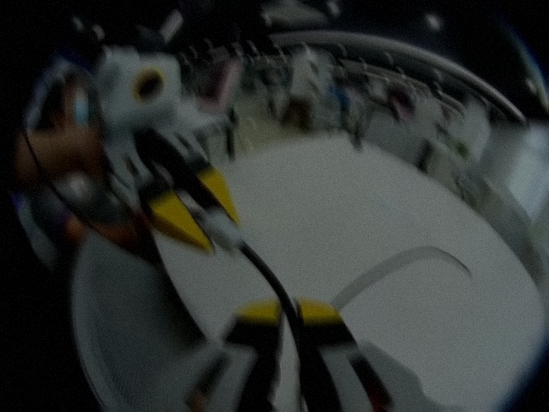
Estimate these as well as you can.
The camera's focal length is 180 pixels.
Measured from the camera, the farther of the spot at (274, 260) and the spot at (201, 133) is the spot at (201, 133).
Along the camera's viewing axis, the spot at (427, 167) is 2.340 metres out.
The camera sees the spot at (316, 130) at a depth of 3.197 metres.
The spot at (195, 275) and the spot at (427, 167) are 3.486 metres apart.
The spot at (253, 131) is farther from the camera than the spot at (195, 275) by 2.909 metres.
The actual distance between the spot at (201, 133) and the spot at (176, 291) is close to 0.462 metres.
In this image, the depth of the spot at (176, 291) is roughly 0.270 metres.
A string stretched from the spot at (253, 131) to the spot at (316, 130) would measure 1.204 metres.
